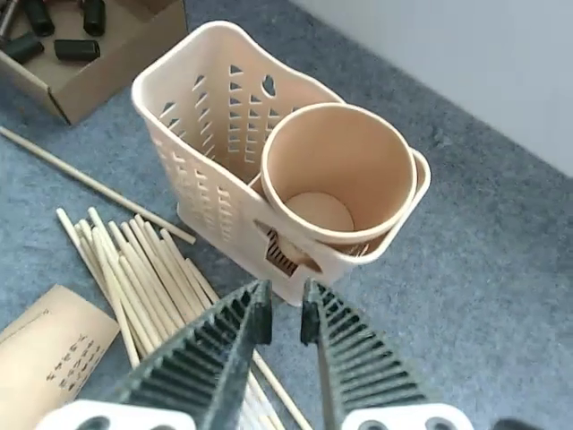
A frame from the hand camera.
Operator: How do the spot at (264,239) and the spot at (370,340) compare, which is closer to the camera?
Robot: The spot at (370,340)
Operator: How far does the spot at (295,239) lie from the point of view of this shot? No need to be exact.
Robot: 20 cm
Operator: distance from camera to the spot at (415,144)? No need to be exact.
Robot: 41 cm
Operator: Tell me the distance from the viewpoint to the spot at (92,40). No need to be exact.
Robot: 37 cm
Operator: Give me the range from the camera to the spot at (69,112). No need to be exact.
Robot: 34 cm
Operator: What distance is the spot at (526,251) from the camera at? No need to be exact.
Robot: 38 cm
